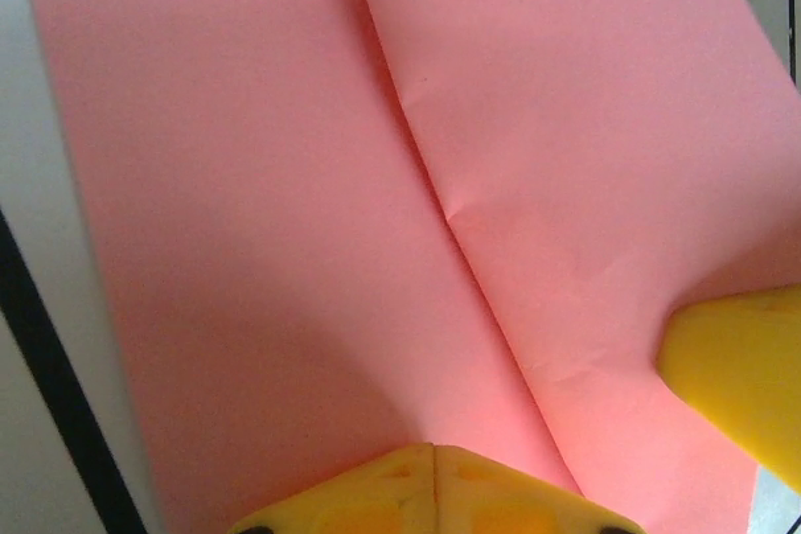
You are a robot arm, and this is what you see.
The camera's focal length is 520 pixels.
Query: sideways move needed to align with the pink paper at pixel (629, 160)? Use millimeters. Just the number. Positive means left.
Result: -32
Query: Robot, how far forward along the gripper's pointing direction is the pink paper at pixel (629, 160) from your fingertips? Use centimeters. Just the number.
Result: 1.4
